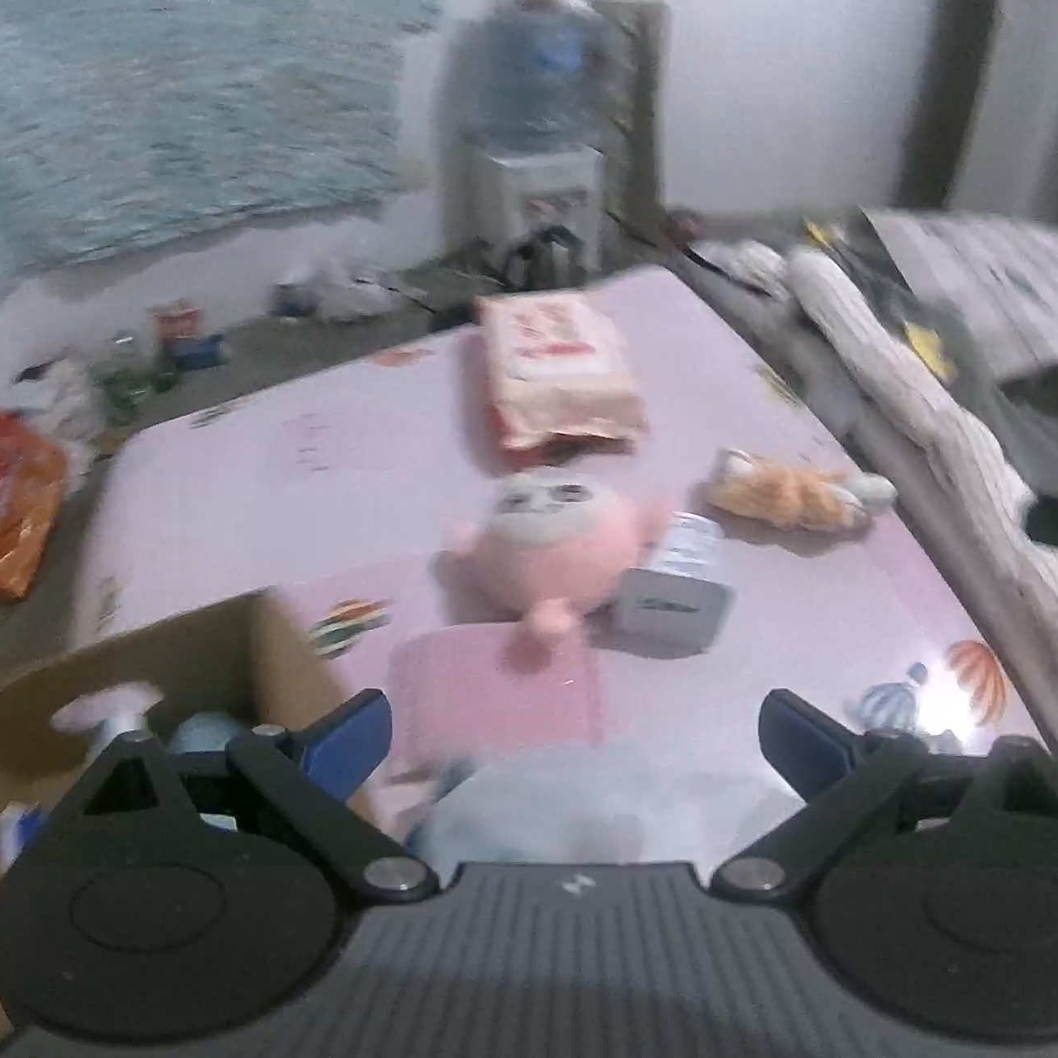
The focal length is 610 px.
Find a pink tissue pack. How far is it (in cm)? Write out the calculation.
Location: (562, 371)
Opposite edges: (488, 377), (628, 364)
Apparent span = √((628 − 488)² + (377 − 364)²) = 141 px
Real span ≈ 10.7 cm
Distance from the camera = focal length × real span / apparent span = 610 × 10.7 / 141 = 46.3 cm
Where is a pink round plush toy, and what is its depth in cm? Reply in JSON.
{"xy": [546, 546], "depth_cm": 32.2}
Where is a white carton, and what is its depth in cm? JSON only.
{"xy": [676, 587], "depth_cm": 32.6}
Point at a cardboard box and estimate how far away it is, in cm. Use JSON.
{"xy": [163, 660], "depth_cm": 23.8}
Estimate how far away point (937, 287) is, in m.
0.500
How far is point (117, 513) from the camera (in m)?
0.428
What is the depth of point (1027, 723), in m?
0.318
